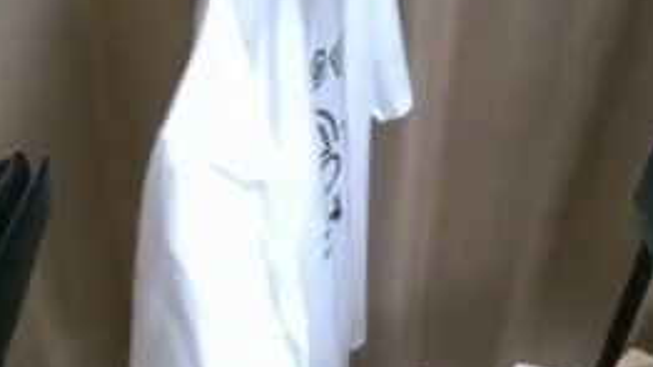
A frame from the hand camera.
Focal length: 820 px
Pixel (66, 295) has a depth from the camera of 981mm.
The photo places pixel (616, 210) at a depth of 1177mm.
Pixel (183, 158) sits 387mm from the camera.
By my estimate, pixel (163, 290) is 439mm from the camera.
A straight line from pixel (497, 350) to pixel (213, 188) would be 971mm long.
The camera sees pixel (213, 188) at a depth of 403mm.
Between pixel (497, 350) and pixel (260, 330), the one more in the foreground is pixel (260, 330).
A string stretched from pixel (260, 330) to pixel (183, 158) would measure 125mm.
